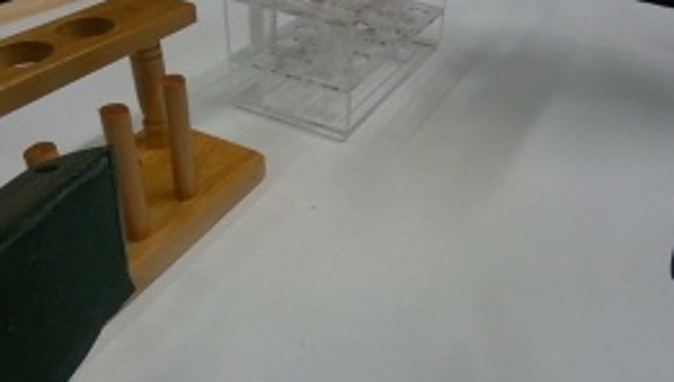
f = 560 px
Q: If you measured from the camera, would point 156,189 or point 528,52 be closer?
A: Point 156,189
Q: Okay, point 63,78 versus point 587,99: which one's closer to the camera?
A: Point 63,78
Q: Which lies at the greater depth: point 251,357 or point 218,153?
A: Point 218,153
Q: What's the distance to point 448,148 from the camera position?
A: 31.2cm
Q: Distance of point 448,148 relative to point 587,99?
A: 12.0cm
